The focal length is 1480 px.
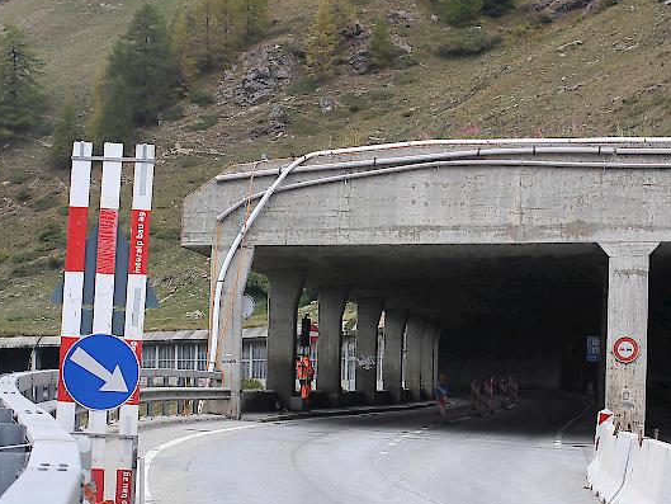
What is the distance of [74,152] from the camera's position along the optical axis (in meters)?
12.3

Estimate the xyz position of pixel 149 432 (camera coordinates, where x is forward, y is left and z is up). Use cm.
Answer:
(2713, 343, -331)

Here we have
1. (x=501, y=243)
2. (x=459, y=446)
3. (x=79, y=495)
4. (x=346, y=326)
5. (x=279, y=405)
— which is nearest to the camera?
(x=79, y=495)

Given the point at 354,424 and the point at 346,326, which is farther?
the point at 346,326

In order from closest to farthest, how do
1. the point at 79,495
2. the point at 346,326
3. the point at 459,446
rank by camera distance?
1. the point at 79,495
2. the point at 459,446
3. the point at 346,326

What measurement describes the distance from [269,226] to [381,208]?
2.92m

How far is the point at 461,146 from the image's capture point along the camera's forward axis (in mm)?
33439

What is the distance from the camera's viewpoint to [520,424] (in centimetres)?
4033

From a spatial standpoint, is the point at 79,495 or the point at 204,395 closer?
the point at 79,495

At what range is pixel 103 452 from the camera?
1116cm

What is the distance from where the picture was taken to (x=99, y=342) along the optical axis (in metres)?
10.8

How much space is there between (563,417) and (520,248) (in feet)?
50.7

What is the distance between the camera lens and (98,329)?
37.9 ft

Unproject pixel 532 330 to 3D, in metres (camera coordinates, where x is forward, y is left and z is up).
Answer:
(79.87, -10.61, -4.24)

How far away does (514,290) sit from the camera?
5326 centimetres

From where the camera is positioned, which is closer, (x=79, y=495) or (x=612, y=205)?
(x=79, y=495)

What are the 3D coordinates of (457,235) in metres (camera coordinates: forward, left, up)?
(33.09, -2.72, 0.37)

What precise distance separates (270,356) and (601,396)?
9.88m

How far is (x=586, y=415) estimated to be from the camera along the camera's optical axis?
5013cm

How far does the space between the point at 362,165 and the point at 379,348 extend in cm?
3738

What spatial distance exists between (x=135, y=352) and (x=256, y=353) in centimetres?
5337

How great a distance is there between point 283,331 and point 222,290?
6.31 m

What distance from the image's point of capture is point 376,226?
111ft
